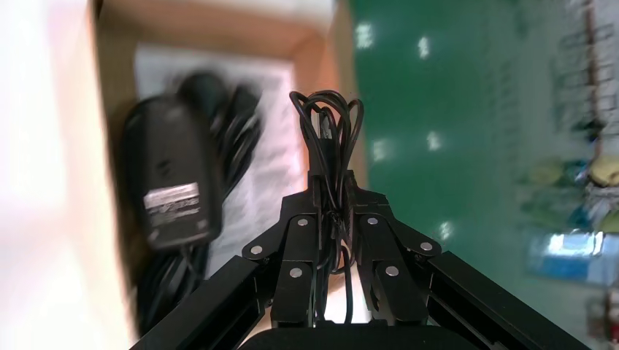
Work out which of the spot at pixel (133,68) and the spot at pixel (244,66) is closer to the camera. Answer: spot at pixel (133,68)
Work out whether the box wall located at (218,29) or the spot at pixel (268,119) is the more distant one. Answer: spot at pixel (268,119)
Of the spot at pixel (223,21) and the spot at pixel (15,262), which one is farther from the camera? Answer: spot at pixel (223,21)
What is the distance between the camera and the spot at pixel (62,267)? Measure in cm. Just the number. Answer: 20.1
Give me the direct distance from the spot at pixel (369,211) to the box wall located at (218,29). Measure in cm. Just the number. Answer: 20.1
What's the range from the camera to the spot at pixel (369,211)? Measure in cm. Just the number. Answer: 12.1
I need the actual distance from the spot at pixel (268,119) to the spot at pixel (244,66), not the on-screen one. Measure in cm. Just the number. Answer: 5.1
